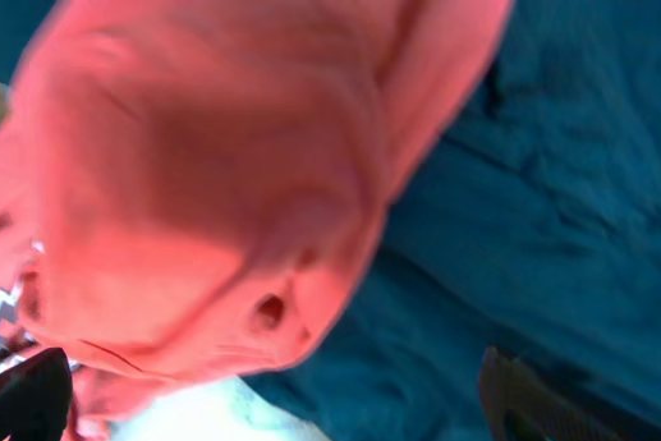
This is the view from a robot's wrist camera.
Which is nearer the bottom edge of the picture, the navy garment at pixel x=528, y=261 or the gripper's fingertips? the gripper's fingertips
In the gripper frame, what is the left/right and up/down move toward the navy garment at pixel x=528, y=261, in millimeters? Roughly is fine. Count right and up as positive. [151, -48]
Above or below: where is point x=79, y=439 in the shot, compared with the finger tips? below
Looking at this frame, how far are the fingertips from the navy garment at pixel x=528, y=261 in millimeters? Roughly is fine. 213
